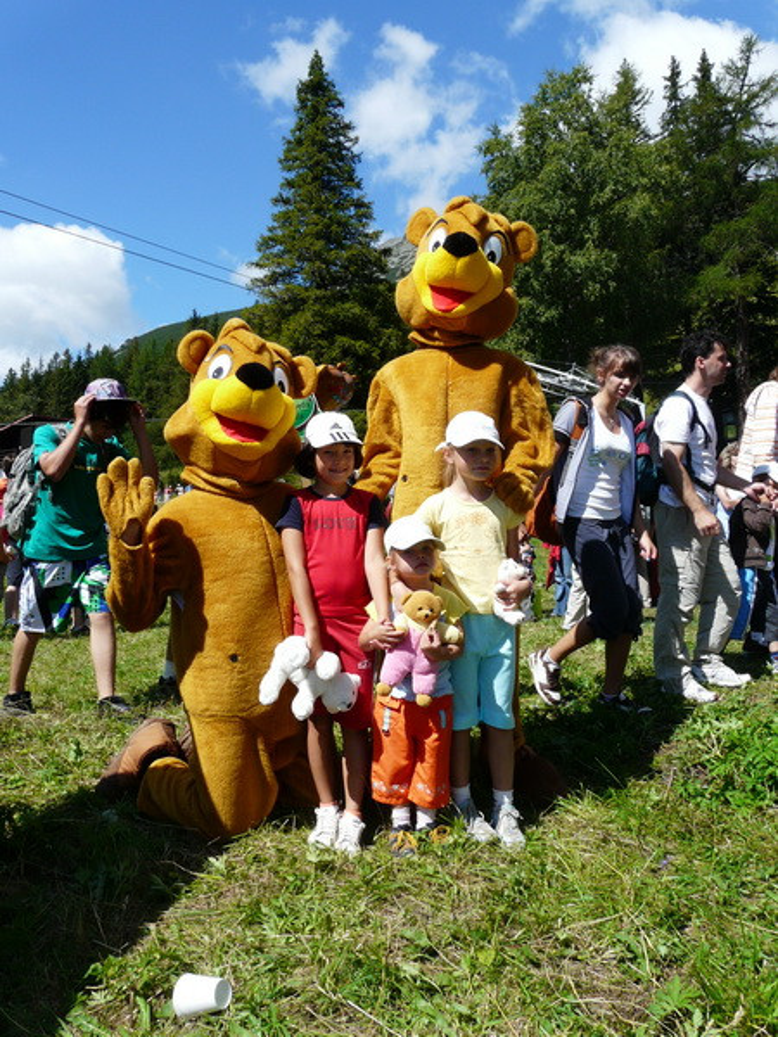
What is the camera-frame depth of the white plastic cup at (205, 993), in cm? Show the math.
Edge pixels: (171, 996), (232, 996)
Real size parallel to the image plane ≈ 16.9 cm
Apparent size = 232 - 171 = 61 px
Focal length ≈ 830 px
Depth = focal length * real size / apparent size = 830 * 16.9 / 61 = 230.0 cm
